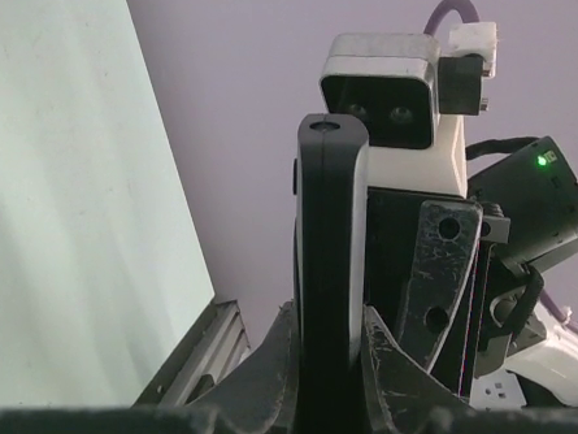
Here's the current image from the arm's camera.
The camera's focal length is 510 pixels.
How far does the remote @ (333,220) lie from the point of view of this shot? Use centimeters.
9.1 centimeters
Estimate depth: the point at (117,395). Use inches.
16.3 inches
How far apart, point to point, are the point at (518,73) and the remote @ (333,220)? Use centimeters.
70.1 centimeters
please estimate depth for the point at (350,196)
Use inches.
3.5 inches
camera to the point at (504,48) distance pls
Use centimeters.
68.1 centimeters
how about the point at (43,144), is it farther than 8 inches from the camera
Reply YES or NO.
YES
